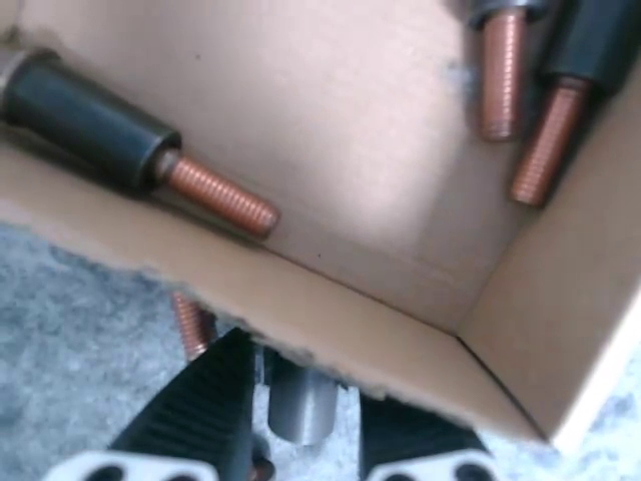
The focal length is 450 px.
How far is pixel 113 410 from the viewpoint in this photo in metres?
0.140

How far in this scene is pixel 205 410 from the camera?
0.294ft

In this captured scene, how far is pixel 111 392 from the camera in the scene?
0.140 metres

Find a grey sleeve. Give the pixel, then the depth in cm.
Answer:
(301, 406), 12.9 cm

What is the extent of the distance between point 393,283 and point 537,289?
41 mm

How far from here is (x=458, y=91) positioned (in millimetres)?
128

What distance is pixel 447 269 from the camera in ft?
0.437

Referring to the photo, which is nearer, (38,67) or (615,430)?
(38,67)

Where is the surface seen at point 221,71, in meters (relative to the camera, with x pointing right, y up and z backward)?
(-0.032, 0.049, -0.131)

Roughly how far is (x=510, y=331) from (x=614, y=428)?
0.203 ft

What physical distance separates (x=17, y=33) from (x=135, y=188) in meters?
0.056

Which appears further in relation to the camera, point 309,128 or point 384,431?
point 309,128

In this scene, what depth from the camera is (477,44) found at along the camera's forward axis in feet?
0.414

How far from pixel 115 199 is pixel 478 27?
0.351ft

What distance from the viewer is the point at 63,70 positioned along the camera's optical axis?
4.65 inches

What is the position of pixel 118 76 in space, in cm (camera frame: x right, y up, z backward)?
(-6.2, 4.7, -13.1)

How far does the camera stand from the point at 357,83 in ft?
0.424

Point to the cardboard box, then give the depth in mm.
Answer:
[331,321], 100 mm

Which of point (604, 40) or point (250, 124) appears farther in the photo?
point (250, 124)
